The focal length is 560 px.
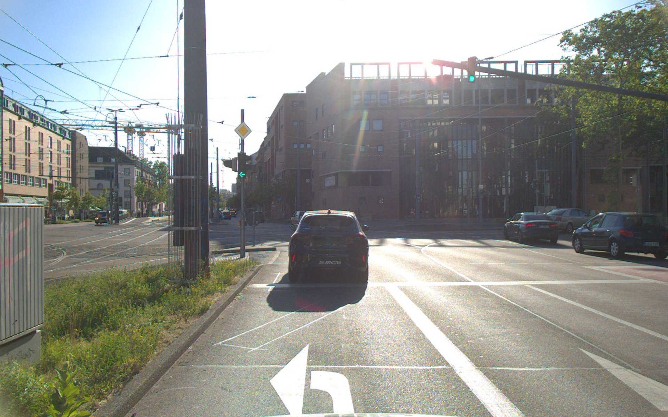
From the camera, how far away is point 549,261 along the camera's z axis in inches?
655

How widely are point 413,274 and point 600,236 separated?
9.85 meters

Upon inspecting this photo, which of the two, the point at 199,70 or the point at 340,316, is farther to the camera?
the point at 199,70

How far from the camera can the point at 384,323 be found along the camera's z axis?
7.61 metres

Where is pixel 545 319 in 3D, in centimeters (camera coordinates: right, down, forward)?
(290, 154, 791)

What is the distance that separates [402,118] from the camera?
74.7m

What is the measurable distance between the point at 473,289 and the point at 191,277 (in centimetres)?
536

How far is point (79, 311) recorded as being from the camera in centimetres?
805

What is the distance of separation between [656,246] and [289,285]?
1302 cm

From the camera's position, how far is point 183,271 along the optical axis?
10368 millimetres

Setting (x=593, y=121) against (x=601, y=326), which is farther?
(x=593, y=121)

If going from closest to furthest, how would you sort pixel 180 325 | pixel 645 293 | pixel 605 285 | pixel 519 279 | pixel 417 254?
pixel 180 325 → pixel 645 293 → pixel 605 285 → pixel 519 279 → pixel 417 254

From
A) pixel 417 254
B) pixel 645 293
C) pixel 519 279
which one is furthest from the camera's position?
pixel 417 254

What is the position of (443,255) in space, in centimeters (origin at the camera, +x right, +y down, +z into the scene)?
(351, 161, 1896)

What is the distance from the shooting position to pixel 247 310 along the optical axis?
8.46m

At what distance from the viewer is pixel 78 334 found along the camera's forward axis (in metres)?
6.49

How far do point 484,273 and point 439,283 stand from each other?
230 cm

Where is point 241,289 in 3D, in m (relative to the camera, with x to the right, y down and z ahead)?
(-1.77, 1.46, 10.13)

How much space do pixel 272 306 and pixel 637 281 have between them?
8209mm

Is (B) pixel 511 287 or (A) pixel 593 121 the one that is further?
(A) pixel 593 121

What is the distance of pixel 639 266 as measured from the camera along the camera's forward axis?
1547 cm

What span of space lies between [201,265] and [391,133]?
65.8 m

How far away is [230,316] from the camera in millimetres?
7972
